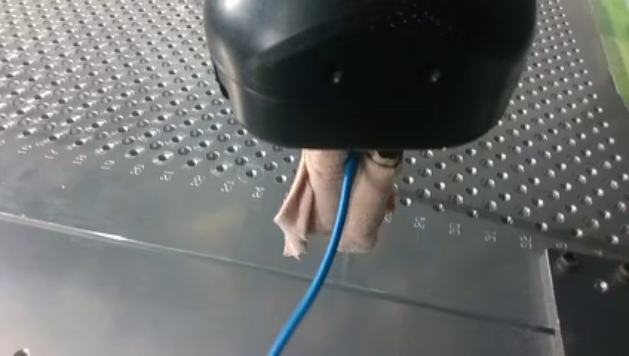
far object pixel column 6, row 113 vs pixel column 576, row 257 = pixel column 6, row 113
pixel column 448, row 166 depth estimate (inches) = 12
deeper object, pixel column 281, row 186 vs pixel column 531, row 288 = pixel column 281, row 186
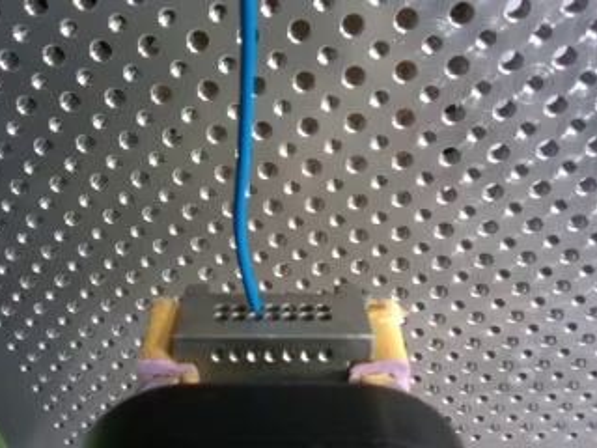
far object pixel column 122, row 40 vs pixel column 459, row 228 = pixel column 459, row 228
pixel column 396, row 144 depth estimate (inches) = 10
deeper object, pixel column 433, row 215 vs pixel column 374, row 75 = pixel column 433, row 215
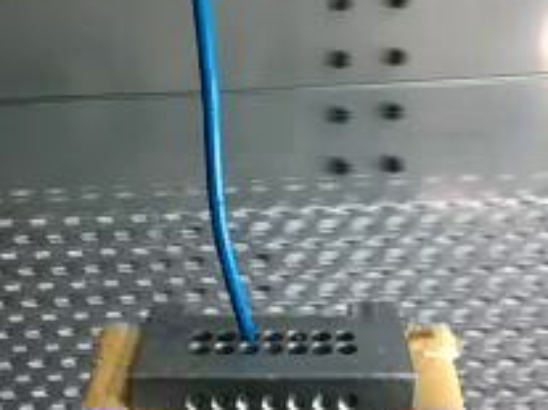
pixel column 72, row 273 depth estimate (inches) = 19
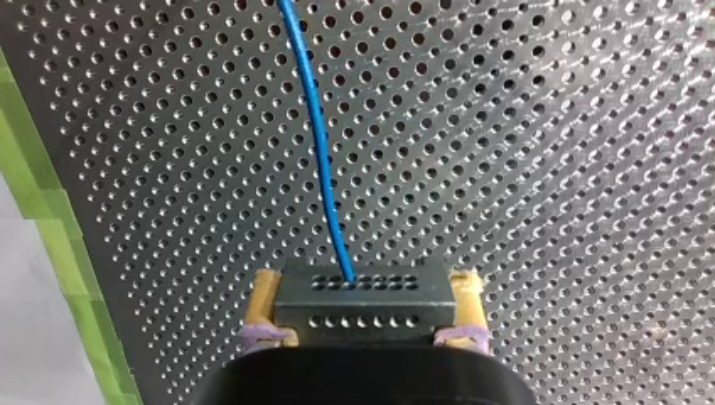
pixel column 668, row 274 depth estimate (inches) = 16
